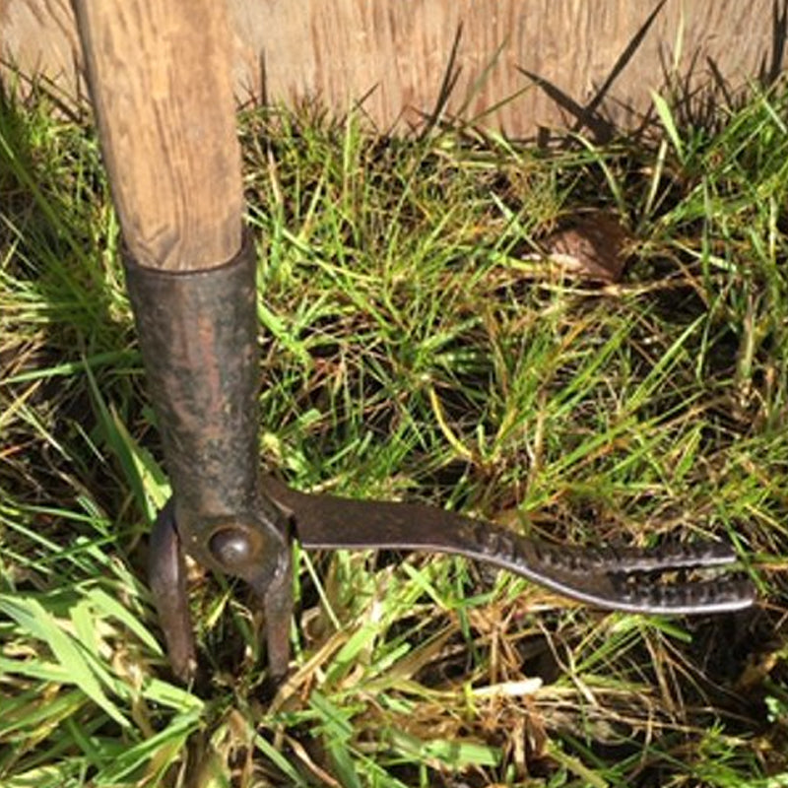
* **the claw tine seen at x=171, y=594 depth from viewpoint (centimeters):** 57.0
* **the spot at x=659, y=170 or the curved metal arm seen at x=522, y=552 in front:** curved metal arm seen at x=522, y=552
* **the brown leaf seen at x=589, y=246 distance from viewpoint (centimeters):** 71.8
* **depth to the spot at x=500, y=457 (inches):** 25.5
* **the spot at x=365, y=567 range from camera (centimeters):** 62.5
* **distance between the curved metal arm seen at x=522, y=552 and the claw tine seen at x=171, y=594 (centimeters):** 10.2
